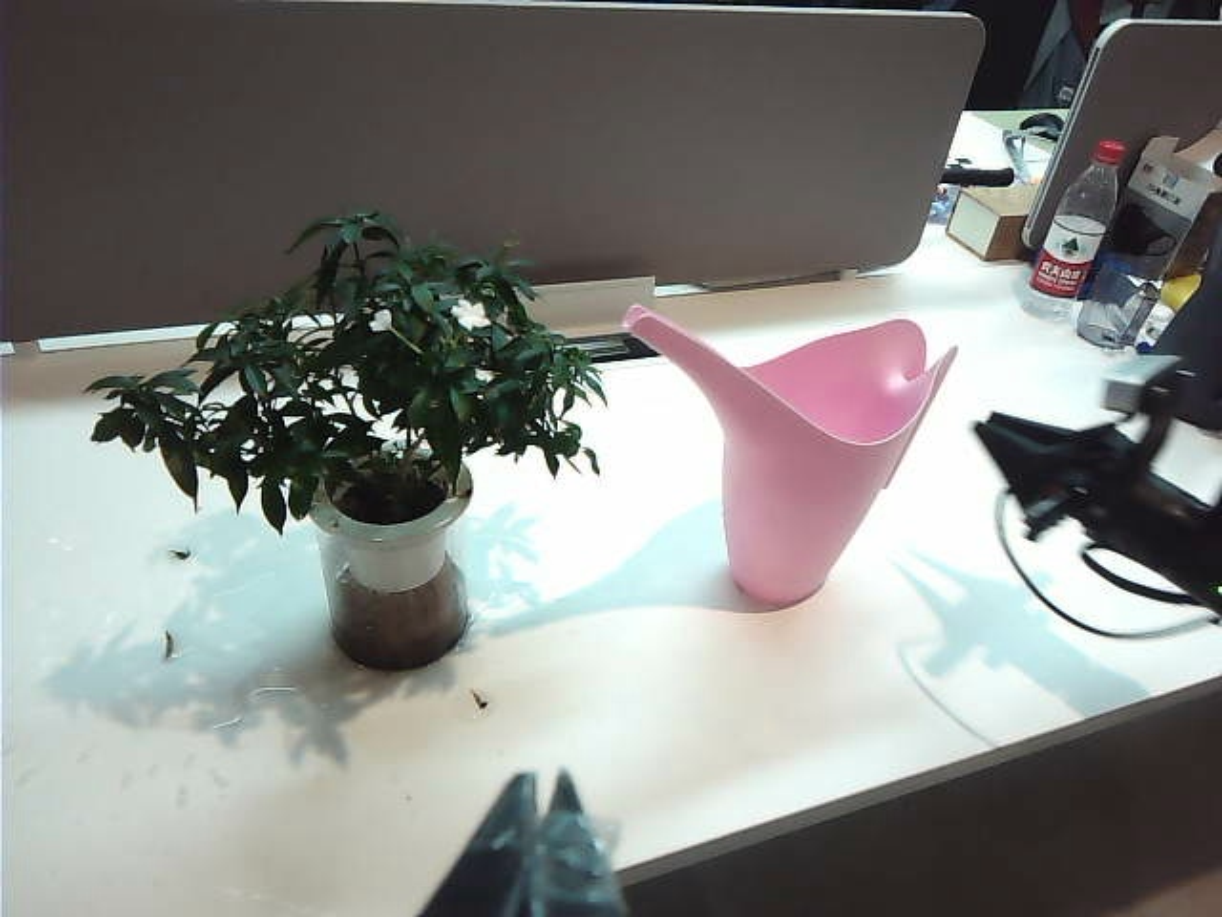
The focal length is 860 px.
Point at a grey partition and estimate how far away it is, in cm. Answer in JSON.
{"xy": [480, 134], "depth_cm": 92.0}
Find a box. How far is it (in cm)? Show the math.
Position in the image: (993, 214)
Edge pixels: (981, 258), (996, 189)
Size in the image = √((996 − 981)² + (258 − 189)²) = 71 px
Real size ≈ 11.2 cm
Depth = focal length × real size ÷ size in the image = 860 × 11.2 ÷ 71 = 135.7 cm
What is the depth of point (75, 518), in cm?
73.5
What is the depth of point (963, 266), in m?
1.342
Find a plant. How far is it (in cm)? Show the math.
Position in the image: (392, 402)
Edge pixels: (92, 437), (544, 325)
Size in the image = √((544 − 92)² + (437 − 325)²) = 466 px
Real size ≈ 24.5 cm
Depth = focal length × real size ÷ size in the image = 860 × 24.5 ÷ 466 = 45.2 cm
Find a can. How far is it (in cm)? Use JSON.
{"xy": [821, 461], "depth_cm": 59.6}
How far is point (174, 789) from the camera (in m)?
0.554
